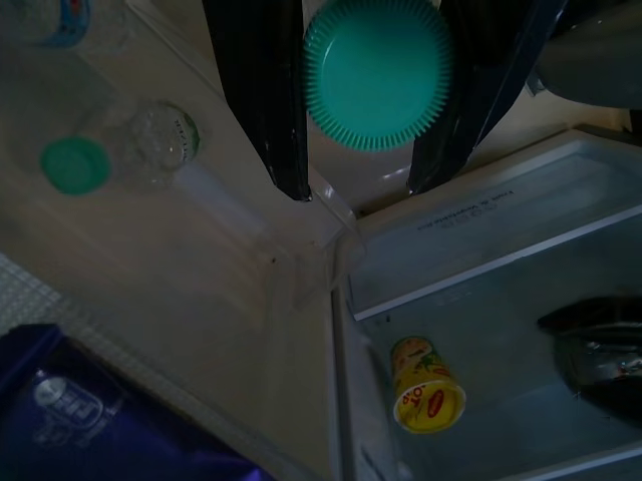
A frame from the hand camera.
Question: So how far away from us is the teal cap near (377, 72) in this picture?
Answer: 2.8 in

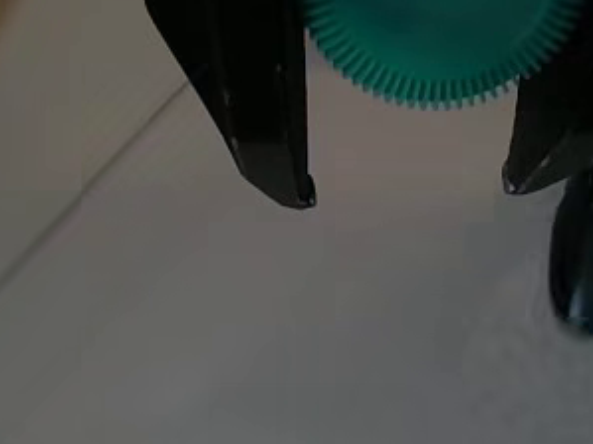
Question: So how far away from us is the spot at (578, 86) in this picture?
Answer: 3.3 in

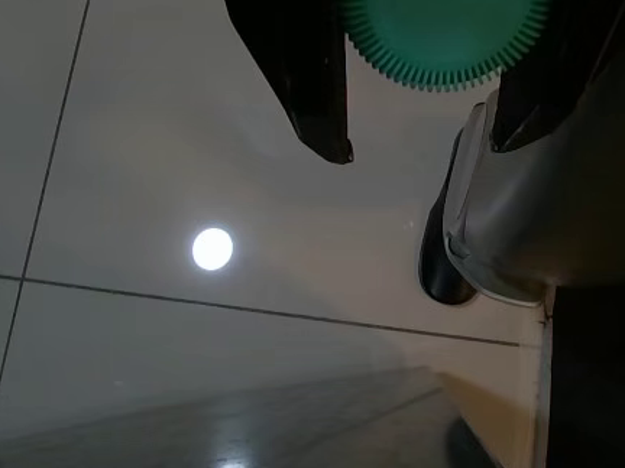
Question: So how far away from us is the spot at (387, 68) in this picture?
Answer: 3.4 in

